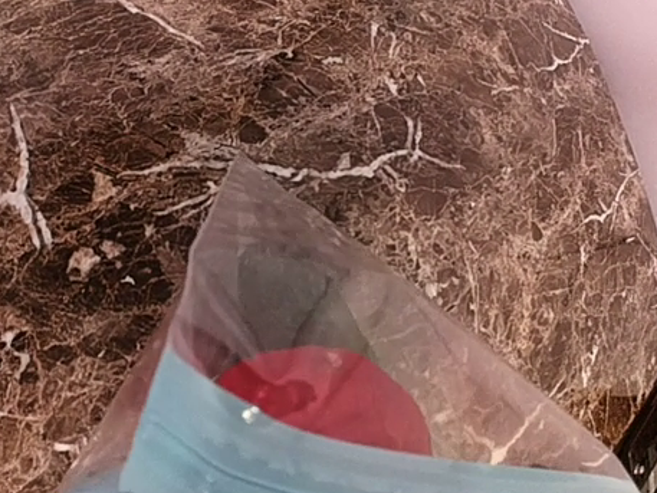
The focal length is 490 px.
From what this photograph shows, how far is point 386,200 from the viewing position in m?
0.297

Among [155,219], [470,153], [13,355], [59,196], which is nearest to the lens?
[13,355]

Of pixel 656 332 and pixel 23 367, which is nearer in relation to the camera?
pixel 23 367

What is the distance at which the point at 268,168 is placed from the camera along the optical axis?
25.8 cm

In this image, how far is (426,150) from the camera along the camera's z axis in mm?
324

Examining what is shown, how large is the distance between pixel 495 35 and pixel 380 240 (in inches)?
9.98

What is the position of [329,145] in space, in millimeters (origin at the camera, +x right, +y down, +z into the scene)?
(1, -58, 282)

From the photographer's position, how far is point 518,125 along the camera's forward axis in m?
0.393

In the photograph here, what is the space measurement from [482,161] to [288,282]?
0.189m

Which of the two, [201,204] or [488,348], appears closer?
[201,204]

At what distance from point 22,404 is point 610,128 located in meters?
0.606

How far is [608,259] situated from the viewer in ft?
1.455

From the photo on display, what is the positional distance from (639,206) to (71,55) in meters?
0.592

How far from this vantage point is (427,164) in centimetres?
32.2

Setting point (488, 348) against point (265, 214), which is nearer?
point (265, 214)

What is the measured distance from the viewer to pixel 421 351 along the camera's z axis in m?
0.291

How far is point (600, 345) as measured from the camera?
0.411 meters

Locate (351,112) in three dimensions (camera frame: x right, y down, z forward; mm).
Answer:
(14, -82, 296)

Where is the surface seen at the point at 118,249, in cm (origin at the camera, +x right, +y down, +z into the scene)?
(-9.5, 0.1, 20.9)

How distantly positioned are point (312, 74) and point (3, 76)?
17.5 cm

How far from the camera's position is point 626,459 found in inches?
16.04

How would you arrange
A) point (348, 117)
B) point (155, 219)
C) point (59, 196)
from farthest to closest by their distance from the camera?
point (348, 117)
point (155, 219)
point (59, 196)

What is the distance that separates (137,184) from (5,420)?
0.124 metres
